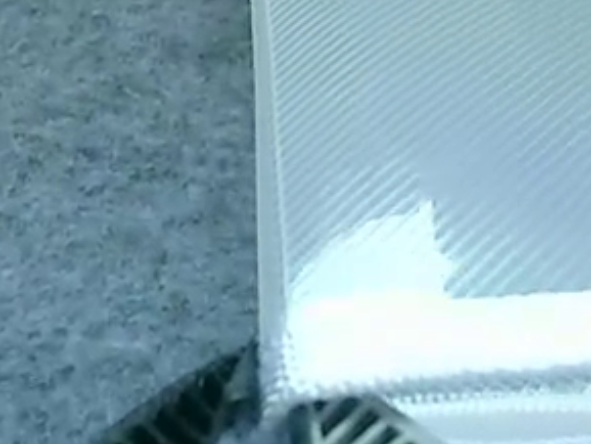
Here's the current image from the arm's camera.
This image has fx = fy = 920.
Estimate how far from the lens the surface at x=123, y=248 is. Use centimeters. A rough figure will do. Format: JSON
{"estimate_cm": 22}
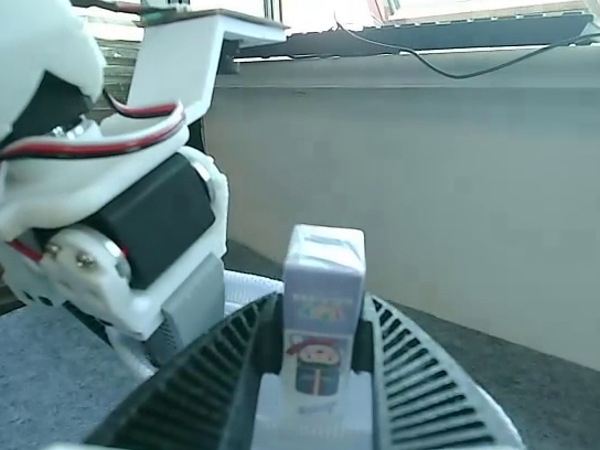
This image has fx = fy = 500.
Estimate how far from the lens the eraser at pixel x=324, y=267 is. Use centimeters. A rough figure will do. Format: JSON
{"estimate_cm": 11}
